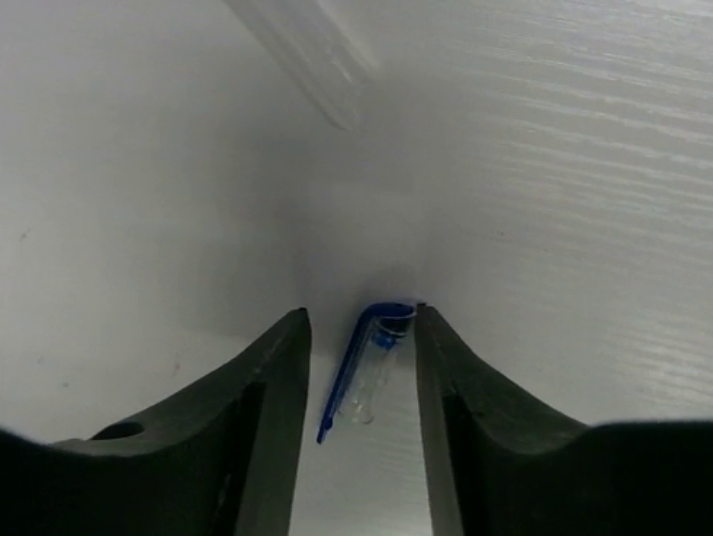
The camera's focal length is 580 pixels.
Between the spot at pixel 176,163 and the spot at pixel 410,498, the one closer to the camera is the spot at pixel 176,163.
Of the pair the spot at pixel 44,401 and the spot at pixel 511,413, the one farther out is the spot at pixel 44,401.
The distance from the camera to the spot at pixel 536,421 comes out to 76 millimetres.
